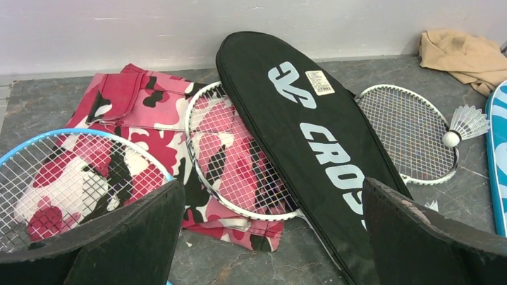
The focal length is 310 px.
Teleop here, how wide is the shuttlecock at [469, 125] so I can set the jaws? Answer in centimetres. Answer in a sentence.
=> The width of the shuttlecock at [469, 125] is 6.4 centimetres.
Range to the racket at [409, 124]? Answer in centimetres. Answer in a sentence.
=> In camera coordinates, the racket at [409, 124] has a depth of 56.7 centimetres.
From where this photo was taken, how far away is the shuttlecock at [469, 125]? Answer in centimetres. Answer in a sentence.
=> The camera is separated from the shuttlecock at [469, 125] by 52.8 centimetres.
